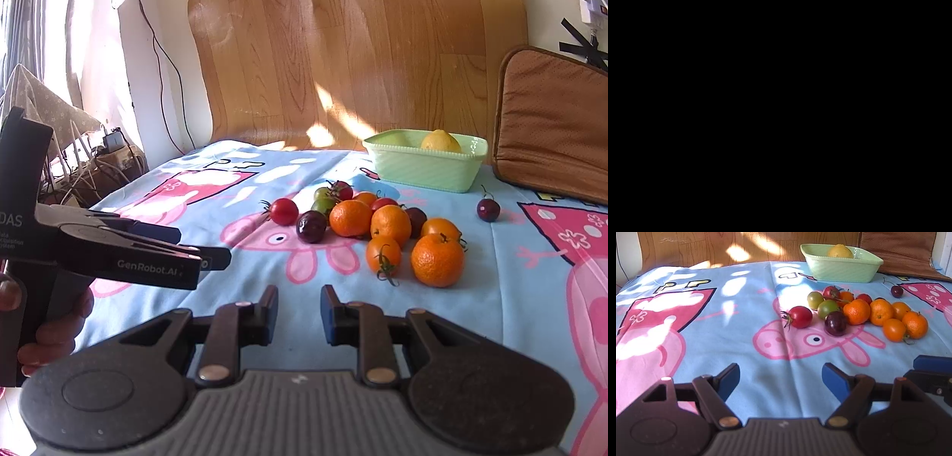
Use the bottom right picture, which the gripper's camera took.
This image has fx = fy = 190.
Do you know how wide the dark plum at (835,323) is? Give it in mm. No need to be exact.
29mm

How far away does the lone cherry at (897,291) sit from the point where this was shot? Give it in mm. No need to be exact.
300mm

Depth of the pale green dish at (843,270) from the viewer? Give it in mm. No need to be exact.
338mm

